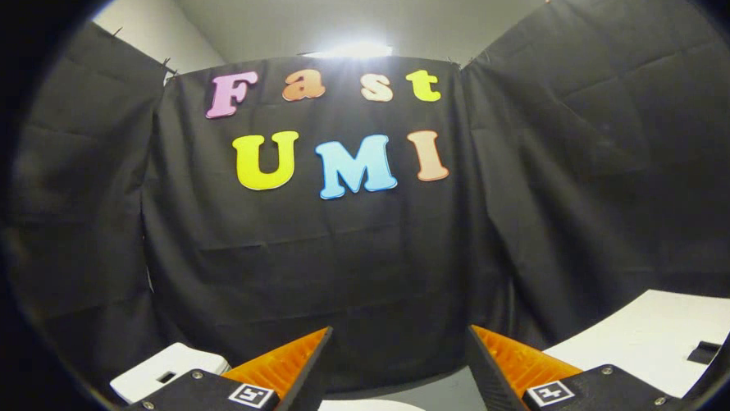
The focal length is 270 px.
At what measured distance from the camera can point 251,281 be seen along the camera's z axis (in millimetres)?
1052

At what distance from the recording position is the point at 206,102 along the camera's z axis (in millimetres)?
1213

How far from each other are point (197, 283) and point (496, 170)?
1.471 metres

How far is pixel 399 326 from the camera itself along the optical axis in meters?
1.076

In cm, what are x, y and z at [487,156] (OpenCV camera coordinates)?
(56.4, -27.3, 114.6)

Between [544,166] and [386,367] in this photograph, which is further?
[386,367]

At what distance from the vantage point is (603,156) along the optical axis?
63.6cm

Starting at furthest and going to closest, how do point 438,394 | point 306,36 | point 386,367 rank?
1. point 306,36
2. point 386,367
3. point 438,394

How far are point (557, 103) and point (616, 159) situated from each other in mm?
387

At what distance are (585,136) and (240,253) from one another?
1.483 m

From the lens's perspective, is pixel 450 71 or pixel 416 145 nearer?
pixel 416 145

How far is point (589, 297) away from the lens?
0.640 meters

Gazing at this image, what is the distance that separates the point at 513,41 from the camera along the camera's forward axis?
3.316 ft

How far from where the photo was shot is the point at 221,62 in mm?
2506

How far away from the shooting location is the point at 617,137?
57.2 cm

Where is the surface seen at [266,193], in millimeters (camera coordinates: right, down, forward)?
(-449, -67, 1171)

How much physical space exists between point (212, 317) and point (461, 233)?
1.254m

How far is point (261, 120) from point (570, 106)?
4.628 ft

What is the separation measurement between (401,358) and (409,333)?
0.154m

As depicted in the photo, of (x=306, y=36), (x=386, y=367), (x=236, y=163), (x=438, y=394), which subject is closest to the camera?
(x=438, y=394)

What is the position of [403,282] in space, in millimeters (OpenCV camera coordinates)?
(165, 389, 1129)

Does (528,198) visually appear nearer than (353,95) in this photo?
Yes

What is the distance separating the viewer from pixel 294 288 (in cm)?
107.0
